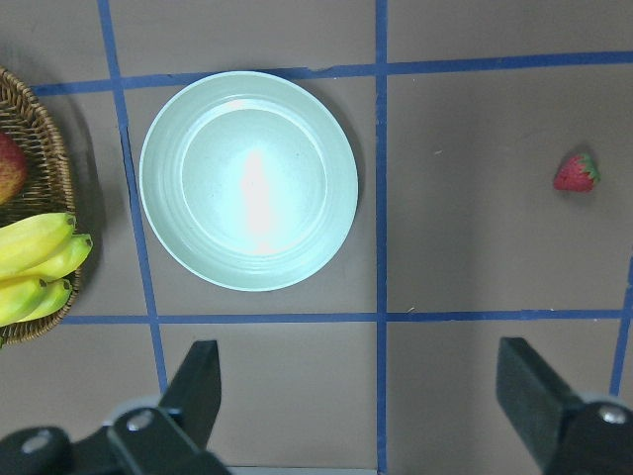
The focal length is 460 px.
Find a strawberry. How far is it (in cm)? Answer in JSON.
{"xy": [579, 175], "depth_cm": 39.1}
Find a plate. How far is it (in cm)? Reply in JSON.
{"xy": [249, 180], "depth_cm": 43.0}
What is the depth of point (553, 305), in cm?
45.2
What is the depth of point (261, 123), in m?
0.414
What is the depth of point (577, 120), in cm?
40.2
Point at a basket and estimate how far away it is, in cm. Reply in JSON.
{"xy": [27, 123], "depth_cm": 42.4}
